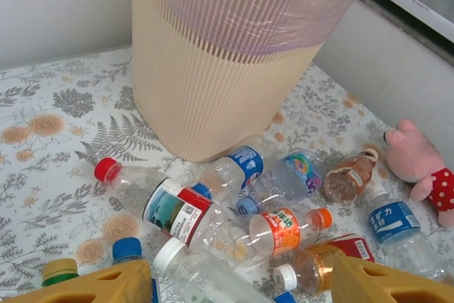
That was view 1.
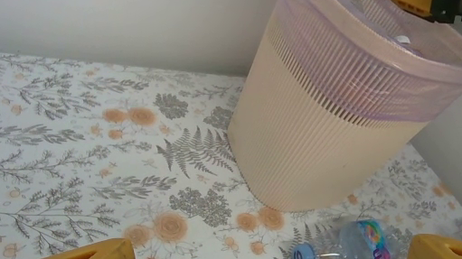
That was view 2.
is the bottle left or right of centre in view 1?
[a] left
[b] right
[b] right
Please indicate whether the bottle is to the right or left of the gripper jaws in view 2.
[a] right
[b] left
[a] right
